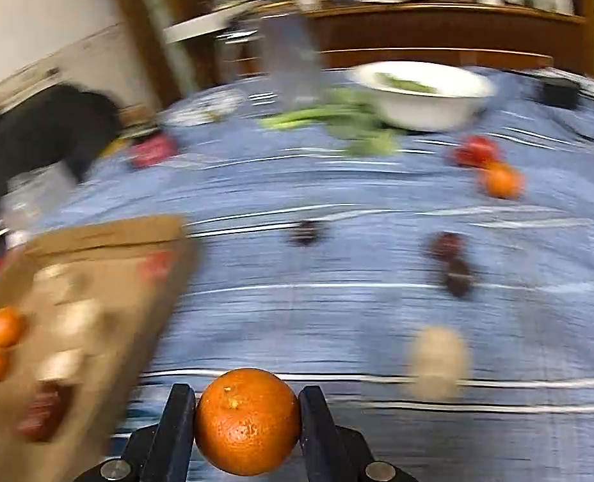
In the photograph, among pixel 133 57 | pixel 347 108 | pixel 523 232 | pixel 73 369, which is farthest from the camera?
pixel 133 57

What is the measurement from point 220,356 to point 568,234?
265 mm

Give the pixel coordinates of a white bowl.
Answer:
(422, 99)

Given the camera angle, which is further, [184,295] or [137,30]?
[137,30]

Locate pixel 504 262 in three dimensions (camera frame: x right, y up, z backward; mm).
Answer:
(143, -10, -242)

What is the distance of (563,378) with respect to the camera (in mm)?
169

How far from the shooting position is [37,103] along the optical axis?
105.8 cm

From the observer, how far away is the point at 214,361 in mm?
223

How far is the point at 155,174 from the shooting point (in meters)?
0.436

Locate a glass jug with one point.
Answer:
(290, 57)

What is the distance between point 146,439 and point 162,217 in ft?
0.769

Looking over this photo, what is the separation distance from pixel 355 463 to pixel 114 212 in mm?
379

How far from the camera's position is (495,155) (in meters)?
0.323

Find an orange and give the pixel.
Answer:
(502, 182)

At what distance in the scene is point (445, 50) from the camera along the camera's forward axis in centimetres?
82.7

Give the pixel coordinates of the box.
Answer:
(114, 236)

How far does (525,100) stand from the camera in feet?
1.455

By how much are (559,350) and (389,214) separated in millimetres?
164

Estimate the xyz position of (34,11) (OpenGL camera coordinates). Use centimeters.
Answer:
(-96.2, 95.5, -109.0)

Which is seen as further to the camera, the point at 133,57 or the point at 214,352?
the point at 133,57

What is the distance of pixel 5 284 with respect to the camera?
30.7cm

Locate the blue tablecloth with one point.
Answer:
(569, 460)
